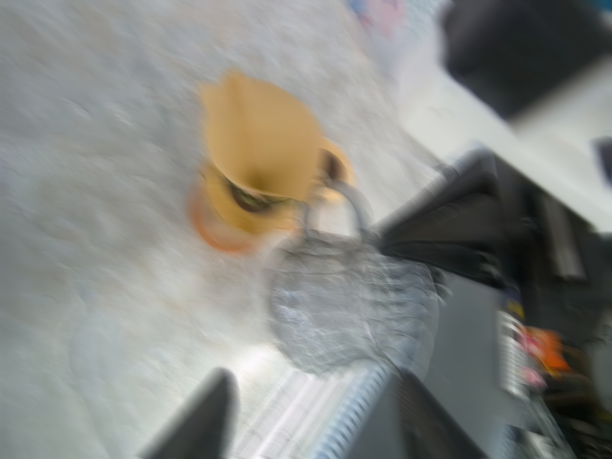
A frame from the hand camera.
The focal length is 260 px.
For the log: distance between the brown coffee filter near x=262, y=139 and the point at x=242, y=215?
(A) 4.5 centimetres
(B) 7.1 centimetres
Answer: B
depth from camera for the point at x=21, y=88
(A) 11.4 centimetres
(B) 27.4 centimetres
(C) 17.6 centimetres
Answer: B
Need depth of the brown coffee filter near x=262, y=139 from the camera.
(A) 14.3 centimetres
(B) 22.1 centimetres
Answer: B
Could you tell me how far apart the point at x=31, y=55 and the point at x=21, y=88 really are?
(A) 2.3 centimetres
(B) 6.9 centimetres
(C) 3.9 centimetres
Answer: C
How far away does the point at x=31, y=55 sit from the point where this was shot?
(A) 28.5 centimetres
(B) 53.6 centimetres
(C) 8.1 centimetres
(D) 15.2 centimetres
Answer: A
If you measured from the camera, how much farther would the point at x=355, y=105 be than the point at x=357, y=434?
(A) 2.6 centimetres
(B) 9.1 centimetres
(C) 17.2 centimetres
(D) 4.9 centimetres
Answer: C
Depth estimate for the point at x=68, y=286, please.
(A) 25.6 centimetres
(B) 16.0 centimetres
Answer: A
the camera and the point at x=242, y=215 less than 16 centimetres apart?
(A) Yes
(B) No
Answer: B
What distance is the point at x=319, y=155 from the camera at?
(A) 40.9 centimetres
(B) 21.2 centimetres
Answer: B
